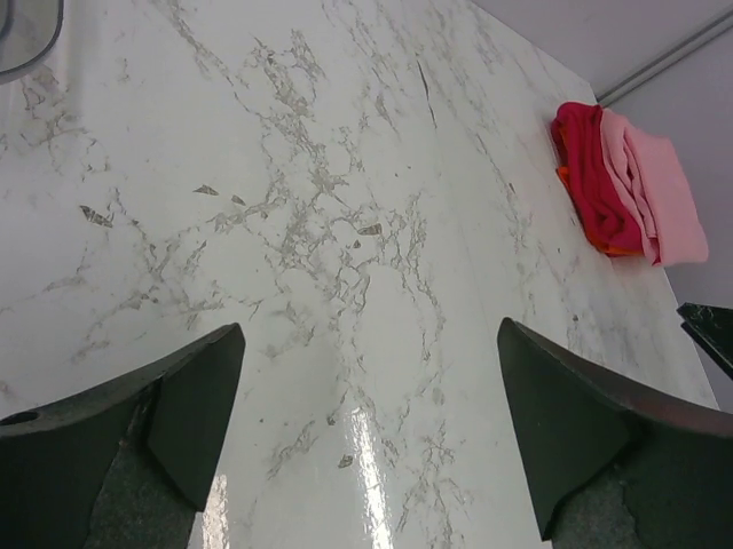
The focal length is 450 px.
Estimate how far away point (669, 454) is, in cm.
6.3
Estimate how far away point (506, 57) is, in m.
0.65
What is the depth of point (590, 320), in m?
0.52
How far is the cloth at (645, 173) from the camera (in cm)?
59.0
